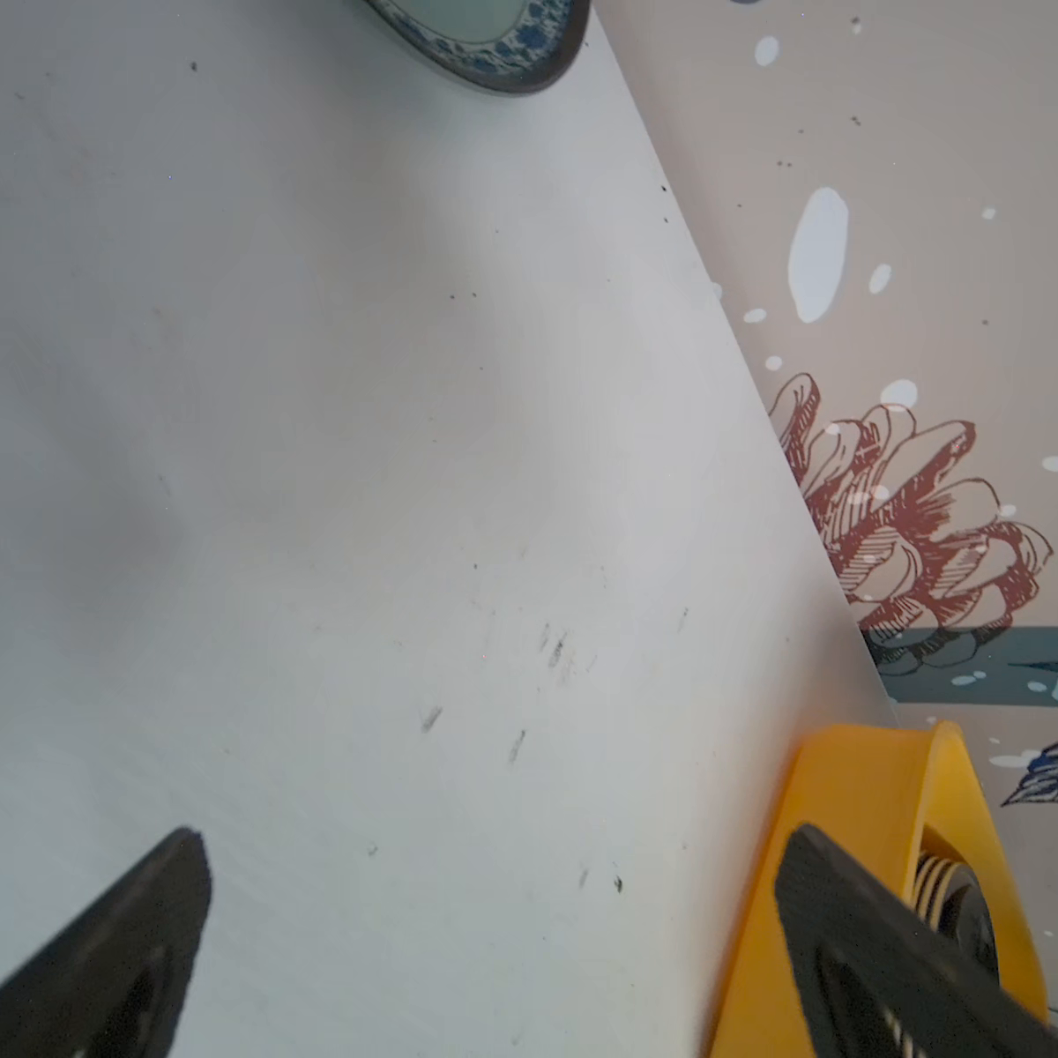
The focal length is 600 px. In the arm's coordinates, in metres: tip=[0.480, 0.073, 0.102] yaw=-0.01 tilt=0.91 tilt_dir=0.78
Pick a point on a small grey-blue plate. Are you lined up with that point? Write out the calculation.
Small grey-blue plate: pixel (501, 47)
Where the gripper would land, going straight down: (266, 757)
Error right in the image ≈ 0.072 m
Error up in the image ≈ 0.229 m
Image right, in the arm's axes = (cos(yaw), sin(yaw)) = (cos(-0.01), sin(-0.01)) = (1.000, -0.010)
Image up, in the arm's axes = (-sin(yaw), cos(yaw)) = (0.010, 1.000)
Move = error right × image right + error up × image up = 0.072 × (1.000, -0.010) + 0.229 × (0.010, 1.000) = (0.074, 0.228) m
Target = tip + move = (0.480, 0.073) + (0.074, 0.228) = (0.554, 0.301) m
Distance to move = √(0.074² + 0.228²) = 0.240 m
Lined up (within 0.02 m)? 0.240 ≥ 0.02, so no
